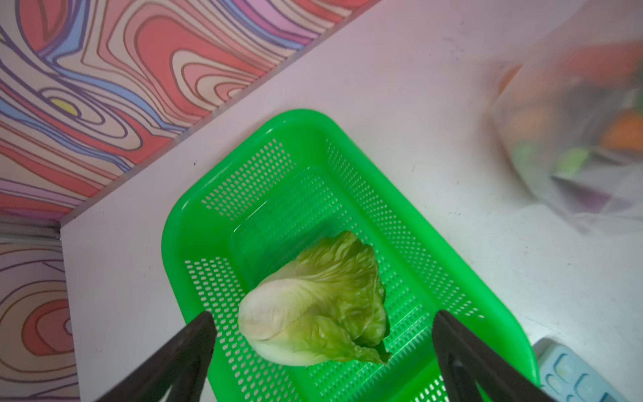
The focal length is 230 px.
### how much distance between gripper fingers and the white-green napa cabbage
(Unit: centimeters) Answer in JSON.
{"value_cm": 14.8}

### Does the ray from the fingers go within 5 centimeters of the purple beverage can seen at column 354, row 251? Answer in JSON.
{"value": null}

